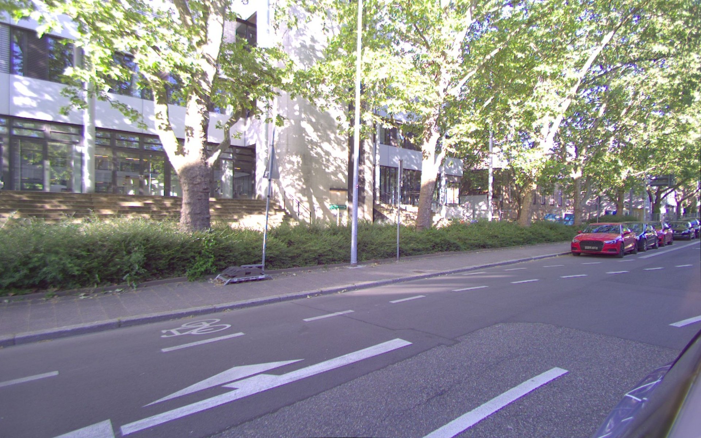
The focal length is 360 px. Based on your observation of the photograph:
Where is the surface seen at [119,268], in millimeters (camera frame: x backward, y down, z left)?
(-6995, 991, 4368)

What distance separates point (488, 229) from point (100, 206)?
1665cm

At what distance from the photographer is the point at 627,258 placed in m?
13.6

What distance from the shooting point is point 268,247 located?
933 centimetres

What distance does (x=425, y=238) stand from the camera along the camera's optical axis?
13.3 m

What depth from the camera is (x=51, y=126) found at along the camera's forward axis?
20018 millimetres

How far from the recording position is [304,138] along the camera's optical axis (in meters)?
19.2

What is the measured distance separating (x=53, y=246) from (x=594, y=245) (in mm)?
17428

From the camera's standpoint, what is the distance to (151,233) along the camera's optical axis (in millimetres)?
7513

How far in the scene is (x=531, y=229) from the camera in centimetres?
1899

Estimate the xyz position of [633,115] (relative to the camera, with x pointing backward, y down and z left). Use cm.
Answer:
(-2803, -740, -2225)

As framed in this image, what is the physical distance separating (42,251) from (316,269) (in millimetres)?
5690

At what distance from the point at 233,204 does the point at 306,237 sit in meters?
7.16

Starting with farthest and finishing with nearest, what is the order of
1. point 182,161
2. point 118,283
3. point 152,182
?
point 152,182, point 182,161, point 118,283

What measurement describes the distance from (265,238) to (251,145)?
14.1m

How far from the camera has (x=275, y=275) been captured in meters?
8.70

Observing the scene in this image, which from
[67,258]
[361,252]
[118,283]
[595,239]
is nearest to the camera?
[67,258]

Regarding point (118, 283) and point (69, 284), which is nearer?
point (69, 284)

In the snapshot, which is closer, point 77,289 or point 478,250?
point 77,289

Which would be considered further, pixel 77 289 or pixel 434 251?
pixel 434 251

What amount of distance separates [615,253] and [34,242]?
64.6 ft

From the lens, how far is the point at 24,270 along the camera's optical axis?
238 inches

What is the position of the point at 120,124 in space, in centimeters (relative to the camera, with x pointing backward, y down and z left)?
(-1794, -431, 1117)
